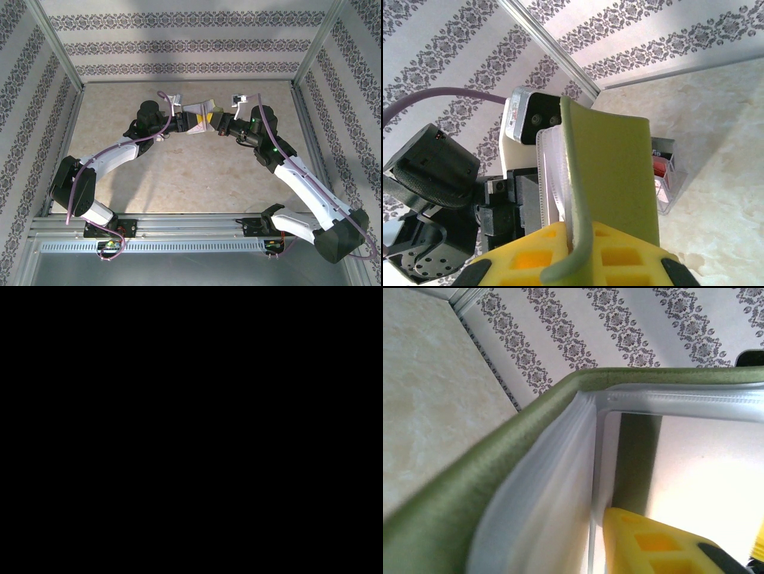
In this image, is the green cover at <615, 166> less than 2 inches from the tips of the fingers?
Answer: yep
